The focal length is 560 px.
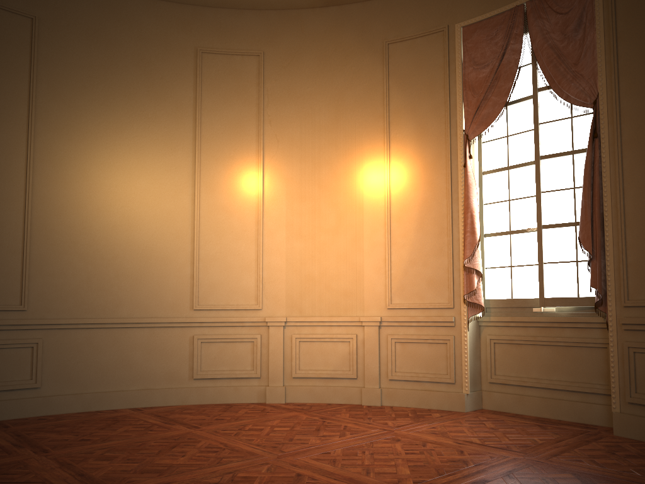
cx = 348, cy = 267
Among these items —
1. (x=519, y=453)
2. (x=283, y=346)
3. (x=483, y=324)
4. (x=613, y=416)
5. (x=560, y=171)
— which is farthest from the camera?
(x=283, y=346)

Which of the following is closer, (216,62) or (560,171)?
(560,171)

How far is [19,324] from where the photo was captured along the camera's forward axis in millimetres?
5057

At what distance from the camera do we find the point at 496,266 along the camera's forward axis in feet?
17.6

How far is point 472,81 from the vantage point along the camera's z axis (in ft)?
17.6

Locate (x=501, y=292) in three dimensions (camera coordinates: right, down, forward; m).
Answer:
(1.46, 0.23, 5.33)

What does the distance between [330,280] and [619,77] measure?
10.5 feet

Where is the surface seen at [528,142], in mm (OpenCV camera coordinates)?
(1673, -1169, 5196)

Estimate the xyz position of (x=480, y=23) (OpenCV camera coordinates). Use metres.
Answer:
(1.27, -2.36, 5.38)

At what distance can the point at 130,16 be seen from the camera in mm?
5825

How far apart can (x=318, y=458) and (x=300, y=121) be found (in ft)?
12.3

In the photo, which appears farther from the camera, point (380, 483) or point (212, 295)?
point (212, 295)

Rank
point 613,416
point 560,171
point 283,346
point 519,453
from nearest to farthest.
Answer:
point 519,453, point 613,416, point 560,171, point 283,346

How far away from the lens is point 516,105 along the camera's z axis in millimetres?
5305

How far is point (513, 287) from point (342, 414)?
199 centimetres

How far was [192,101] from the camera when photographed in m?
5.97

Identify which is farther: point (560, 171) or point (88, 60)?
point (88, 60)

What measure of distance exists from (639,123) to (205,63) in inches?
170

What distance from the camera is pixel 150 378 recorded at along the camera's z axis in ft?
18.5

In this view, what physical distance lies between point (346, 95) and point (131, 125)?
2.26 m

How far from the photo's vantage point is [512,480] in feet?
10.2

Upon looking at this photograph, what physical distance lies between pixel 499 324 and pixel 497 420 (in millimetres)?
920

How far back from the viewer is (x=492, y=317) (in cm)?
532
